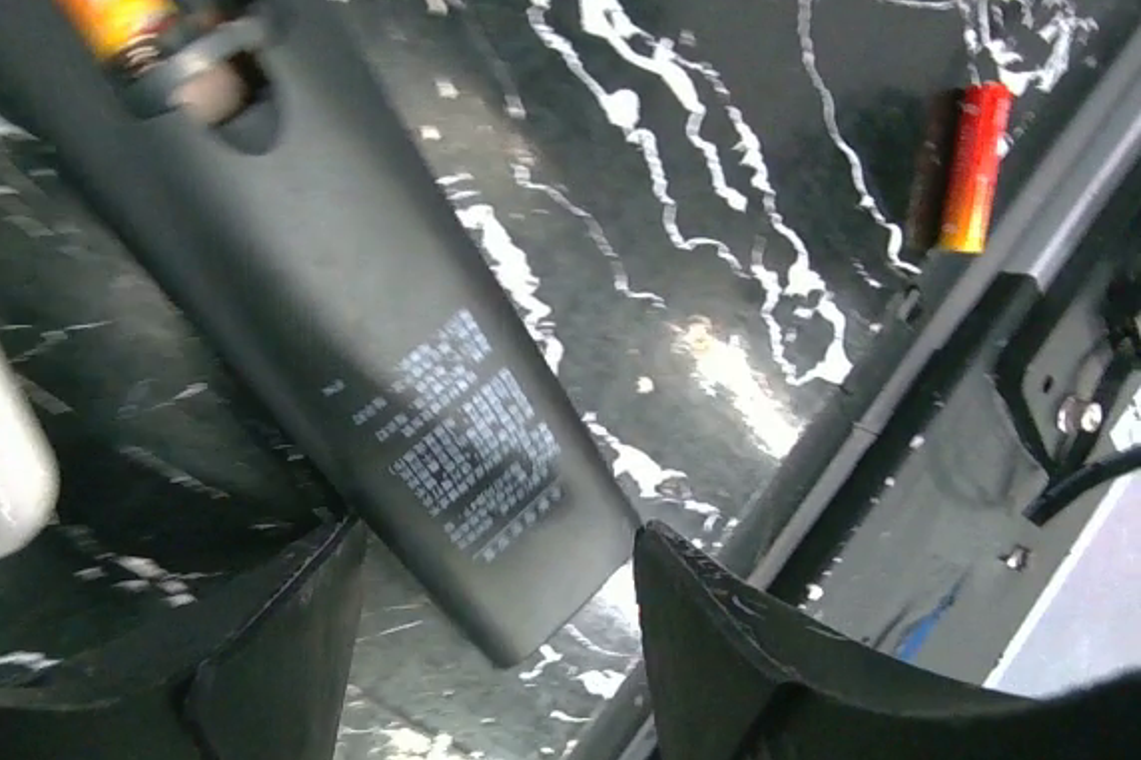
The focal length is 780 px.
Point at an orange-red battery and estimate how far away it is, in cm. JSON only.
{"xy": [984, 110], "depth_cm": 20.5}
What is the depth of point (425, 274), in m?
0.127
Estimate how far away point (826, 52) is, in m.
0.182
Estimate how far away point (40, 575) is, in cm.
12.7
